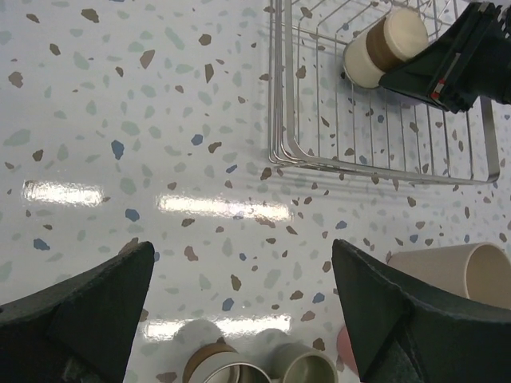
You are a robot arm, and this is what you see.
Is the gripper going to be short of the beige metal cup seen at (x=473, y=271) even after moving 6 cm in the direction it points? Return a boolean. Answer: true
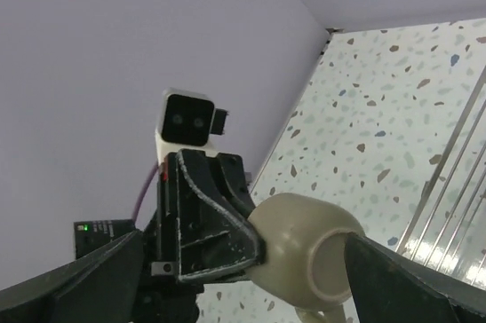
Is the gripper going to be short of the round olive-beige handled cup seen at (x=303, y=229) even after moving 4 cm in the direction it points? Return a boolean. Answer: false
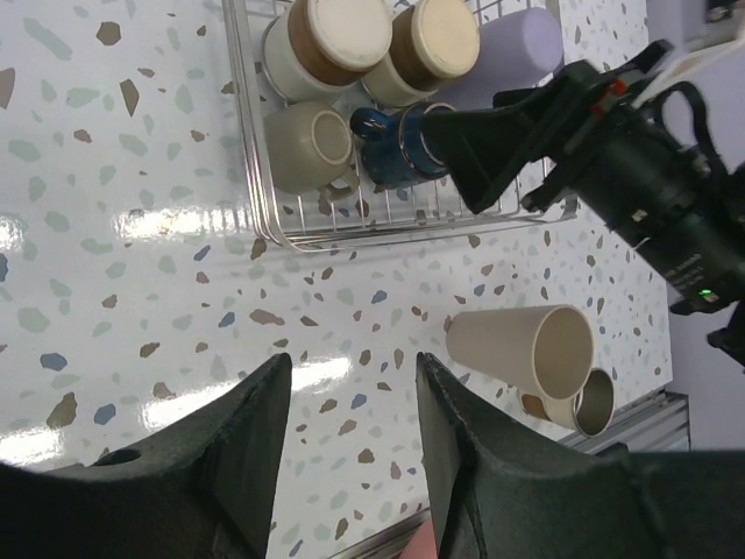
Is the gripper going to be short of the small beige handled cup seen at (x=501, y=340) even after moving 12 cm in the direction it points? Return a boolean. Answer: true
